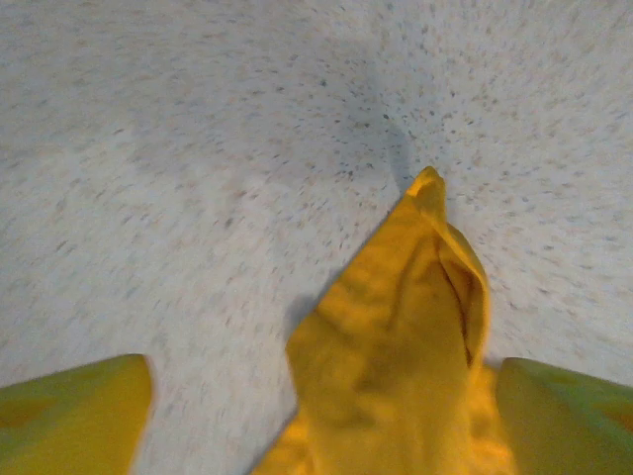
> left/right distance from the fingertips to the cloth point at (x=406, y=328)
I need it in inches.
1.7 inches to the right
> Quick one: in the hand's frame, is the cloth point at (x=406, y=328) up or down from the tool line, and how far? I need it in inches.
2.4 inches down
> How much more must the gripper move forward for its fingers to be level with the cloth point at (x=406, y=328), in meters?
about 0.091 meters
